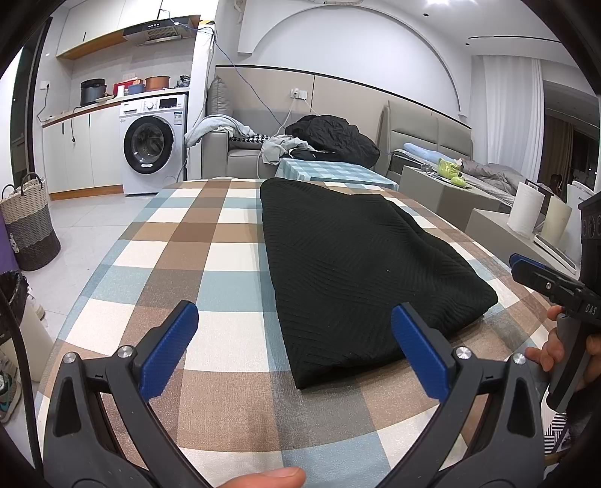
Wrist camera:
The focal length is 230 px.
**Distance of the checked tablecloth near x=195, y=263 from the lens?
A) 0.178 metres
B) 0.281 metres**
B) 0.281 metres

**depth from camera for the single black knitted garment near x=360, y=270
A) 0.260 metres
B) 0.111 metres
C) 0.170 metres**
A) 0.260 metres

**What distance is point x=339, y=123 from the camera at?
A) 1.961 metres
B) 3.316 metres
C) 9.484 metres
D) 5.608 metres**
A) 1.961 metres

**Depth estimate for point x=121, y=242, please.
A) 0.294 metres
B) 0.189 metres
C) 0.121 metres
D) 0.078 metres**
A) 0.294 metres

**How far are the single black knitted garment near x=360, y=270 and the checked tablecloth near x=195, y=263 from each other?
A) 0.119 metres
B) 0.357 metres
C) 0.206 metres**
C) 0.206 metres

**Compared with point x=247, y=213, is point x=372, y=183 closer to the camera?
A) Yes
B) No**
B) No

**From where this photo was taken, how far away is point x=110, y=186?
A) 3.406 metres
B) 6.806 metres
C) 13.599 metres
D) 1.705 metres**
D) 1.705 metres

